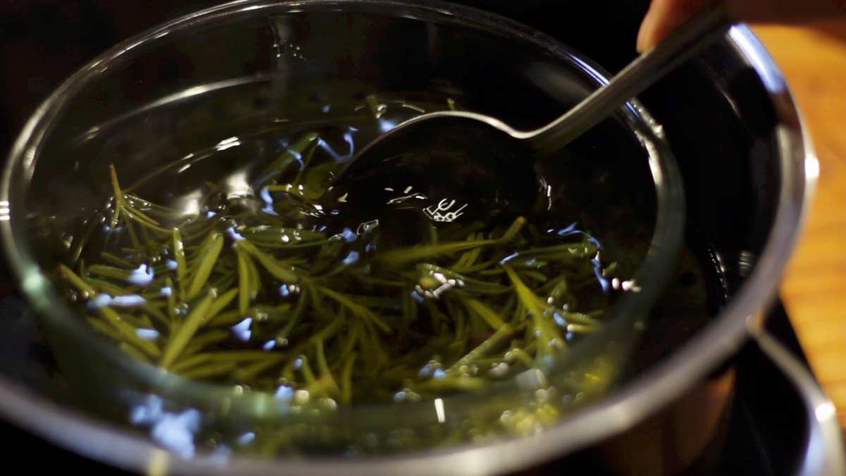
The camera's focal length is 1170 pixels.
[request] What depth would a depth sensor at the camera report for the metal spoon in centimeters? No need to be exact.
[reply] 29 cm
